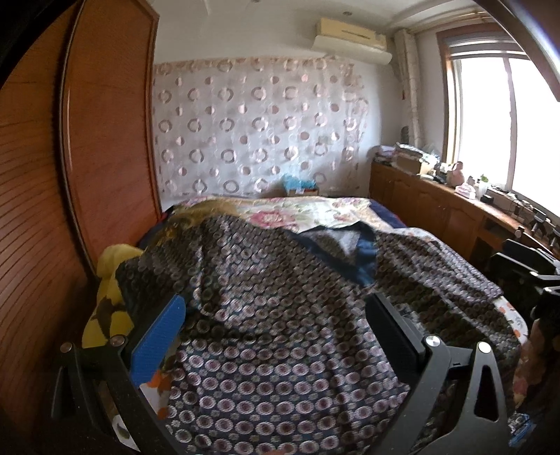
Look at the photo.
Distance from the low wooden cabinet at 438,206 to the spot at 389,130?
(A) 0.5 meters
(B) 1.1 meters
(C) 0.1 meters
(D) 0.3 meters
B
What depth does the camera see the low wooden cabinet at 438,206 at?
(A) 0.7 meters
(B) 1.2 meters
B
please estimate depth for the spot at 131,183
(A) 1.2 meters
(B) 0.8 meters
(C) 0.6 meters
(D) 1.7 meters
B
Can you tell if the spot at 173,176 is more than 4 meters away from the camera?
(A) Yes
(B) No
B
the depth at the spot at 191,335?
(A) 0.4 meters
(B) 0.2 meters
B
What is the distance between the camera and the spot at 321,312?
(A) 0.2 meters
(B) 0.3 meters
B
